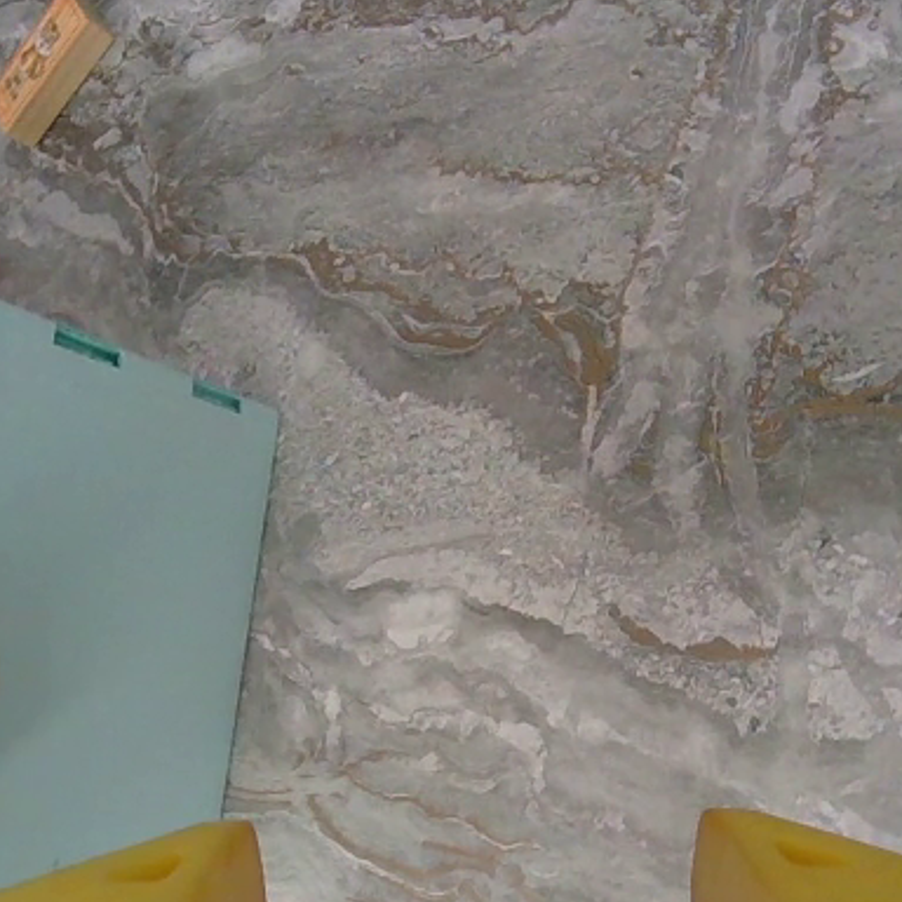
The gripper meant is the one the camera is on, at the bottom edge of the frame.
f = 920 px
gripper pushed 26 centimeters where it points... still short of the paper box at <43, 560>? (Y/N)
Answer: N.
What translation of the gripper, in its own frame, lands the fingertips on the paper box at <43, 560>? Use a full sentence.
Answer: Using the gripper's own axes, the move from the fingertips to the paper box at <43, 560> is 10.2 centimeters left, 3.2 centimeters down and 12.4 centimeters forward.
